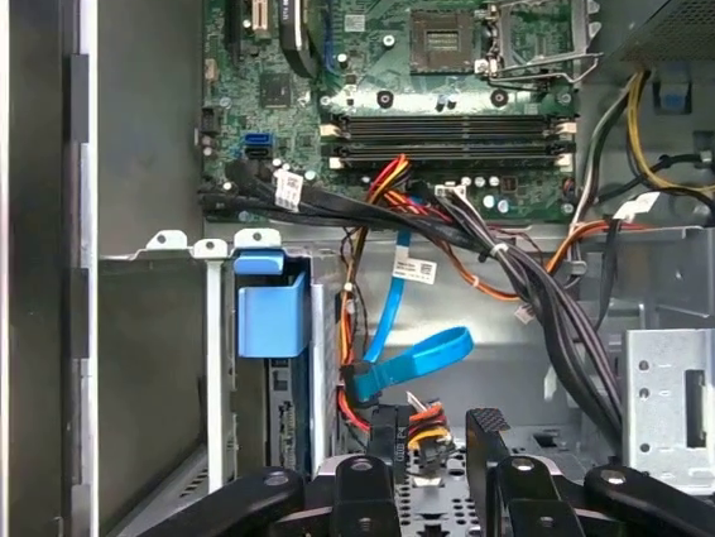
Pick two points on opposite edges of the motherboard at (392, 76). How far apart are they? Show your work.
Actual size ≈ 24.1 cm
Endpoints: (205, 76), (581, 76)
Size in the image = 581 − 205 = 376 px
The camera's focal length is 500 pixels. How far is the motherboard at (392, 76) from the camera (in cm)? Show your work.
Depth = focal length × actual size / size in the image = 500 × 24.1 / 376 = 32.0 cm
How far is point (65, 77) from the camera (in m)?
0.172
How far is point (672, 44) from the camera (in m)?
0.276
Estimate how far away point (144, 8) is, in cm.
24.4
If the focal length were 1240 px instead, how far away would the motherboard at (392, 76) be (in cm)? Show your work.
Depth = focal length × actual size / size in the image = 1240 × 24.1 / 376 = 79.5 cm
